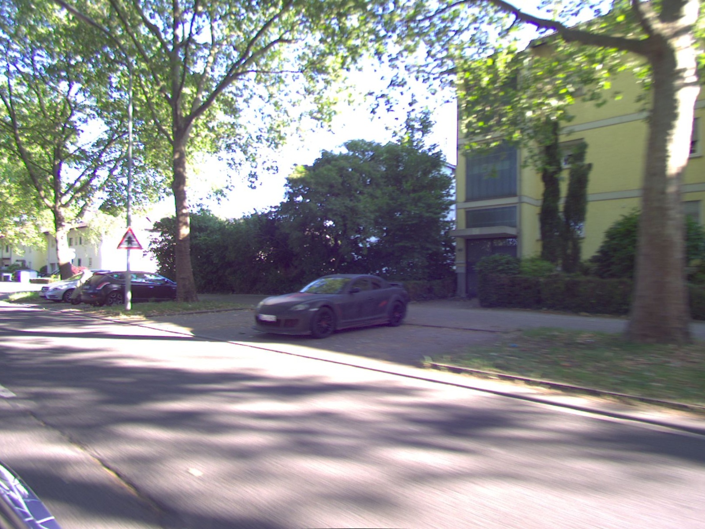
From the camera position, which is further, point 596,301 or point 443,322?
point 596,301

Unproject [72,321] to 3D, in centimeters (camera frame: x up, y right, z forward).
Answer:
(-167, -842, 1335)

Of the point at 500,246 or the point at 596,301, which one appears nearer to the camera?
the point at 596,301

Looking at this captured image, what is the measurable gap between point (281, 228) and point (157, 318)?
26.8 feet

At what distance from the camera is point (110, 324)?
1267 centimetres

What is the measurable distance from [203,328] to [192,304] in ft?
18.7

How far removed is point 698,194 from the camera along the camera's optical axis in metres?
14.7

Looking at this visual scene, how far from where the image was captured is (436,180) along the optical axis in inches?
808

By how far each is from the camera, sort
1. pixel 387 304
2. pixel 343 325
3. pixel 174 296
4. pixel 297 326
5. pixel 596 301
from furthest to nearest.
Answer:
pixel 174 296 > pixel 596 301 > pixel 387 304 > pixel 343 325 > pixel 297 326

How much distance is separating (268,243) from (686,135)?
1818 centimetres

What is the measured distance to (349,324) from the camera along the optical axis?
972cm

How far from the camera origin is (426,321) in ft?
38.7

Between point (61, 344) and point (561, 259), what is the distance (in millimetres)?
13464

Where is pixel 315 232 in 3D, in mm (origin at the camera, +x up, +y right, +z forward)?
(1470, -1739, 20951)

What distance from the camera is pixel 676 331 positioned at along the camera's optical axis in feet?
22.1

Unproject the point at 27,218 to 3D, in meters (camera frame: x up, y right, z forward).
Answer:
(4.65, -33.82, 46.25)

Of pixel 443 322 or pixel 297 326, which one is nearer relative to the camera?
pixel 297 326

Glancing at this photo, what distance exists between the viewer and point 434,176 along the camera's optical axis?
22.3 metres

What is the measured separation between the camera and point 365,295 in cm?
1018

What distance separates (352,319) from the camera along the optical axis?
32.1 ft

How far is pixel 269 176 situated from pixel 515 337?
1407 centimetres

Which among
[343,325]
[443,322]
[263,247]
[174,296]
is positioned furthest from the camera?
[263,247]

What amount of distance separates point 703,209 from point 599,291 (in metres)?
6.02
